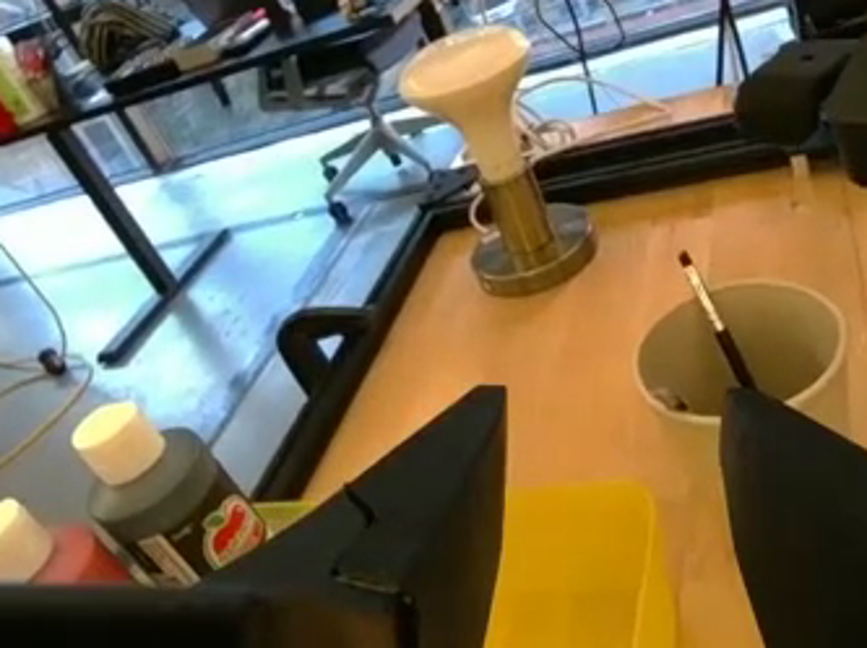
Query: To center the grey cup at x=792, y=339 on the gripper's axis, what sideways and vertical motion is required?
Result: 97 mm right, then 90 mm down
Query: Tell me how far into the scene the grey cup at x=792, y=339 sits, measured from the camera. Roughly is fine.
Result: 352 mm
